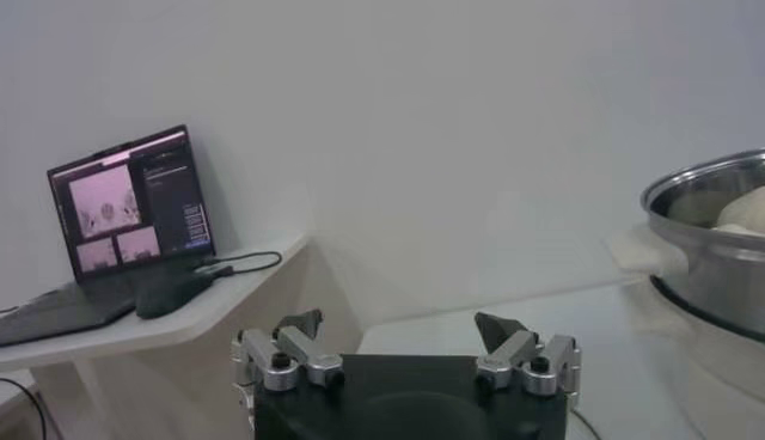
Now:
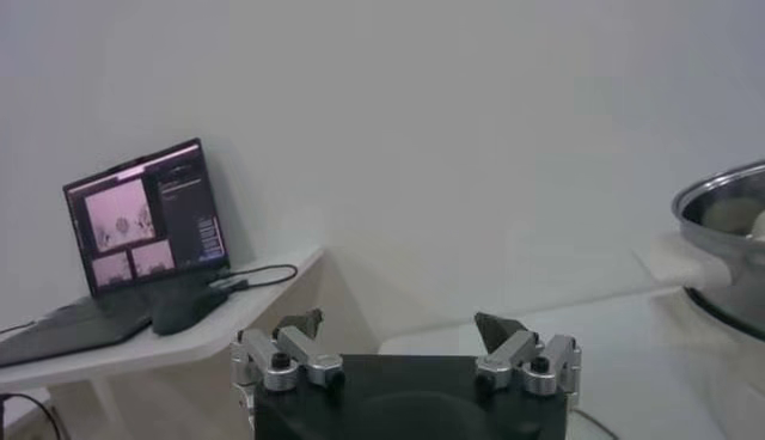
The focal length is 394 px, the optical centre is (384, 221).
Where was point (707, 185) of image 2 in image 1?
[674, 180]
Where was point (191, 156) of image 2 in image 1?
[177, 142]
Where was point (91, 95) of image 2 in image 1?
[75, 78]
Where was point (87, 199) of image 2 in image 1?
[72, 184]
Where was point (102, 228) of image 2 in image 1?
[87, 214]
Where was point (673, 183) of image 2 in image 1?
[650, 177]
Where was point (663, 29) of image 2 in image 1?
[644, 25]
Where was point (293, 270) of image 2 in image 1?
[277, 257]
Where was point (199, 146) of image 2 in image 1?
[185, 133]
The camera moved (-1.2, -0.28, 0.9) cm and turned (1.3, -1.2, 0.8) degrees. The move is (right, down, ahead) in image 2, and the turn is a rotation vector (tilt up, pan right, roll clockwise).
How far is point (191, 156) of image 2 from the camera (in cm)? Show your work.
In image 1: (177, 142)
Lens distortion: small
With the camera's turn undone = (177, 142) rotated by (-1.3, 1.2, -0.8) degrees = (187, 155)
Parallax in x = 187 - 191 = -4 px, too small to triangulate
Depth ≈ 73.1 cm
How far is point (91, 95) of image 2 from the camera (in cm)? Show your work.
In image 1: (75, 78)
Lens distortion: small
With the camera's turn undone = (75, 78) rotated by (-1.3, 1.2, -0.8) degrees = (89, 94)
Parallax in x = 89 - 91 = -2 px, too small to triangulate
Depth ≈ 77.6 cm
